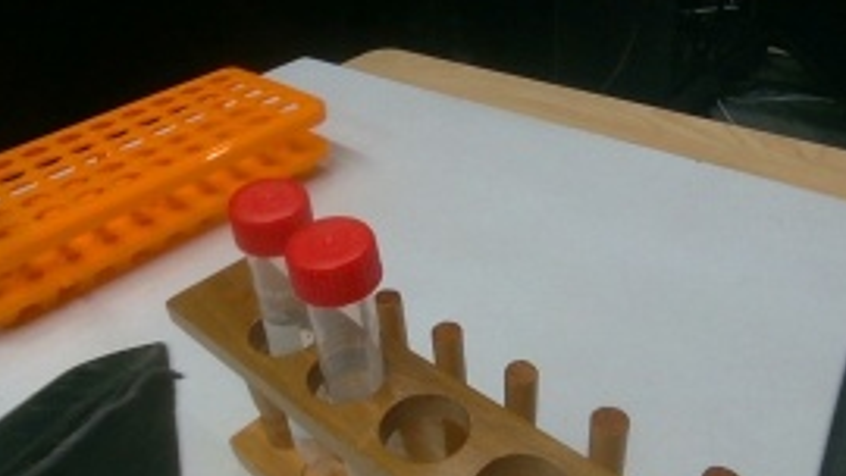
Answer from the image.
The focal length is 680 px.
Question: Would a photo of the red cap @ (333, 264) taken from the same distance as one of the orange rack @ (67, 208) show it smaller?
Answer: yes

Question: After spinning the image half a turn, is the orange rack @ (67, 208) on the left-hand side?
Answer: no

